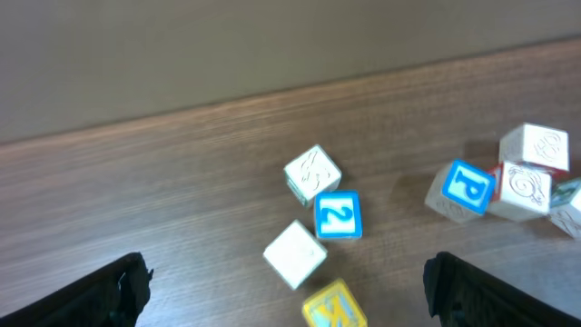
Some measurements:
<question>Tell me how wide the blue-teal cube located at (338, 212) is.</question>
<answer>~31mm</answer>
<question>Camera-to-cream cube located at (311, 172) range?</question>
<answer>~214mm</answer>
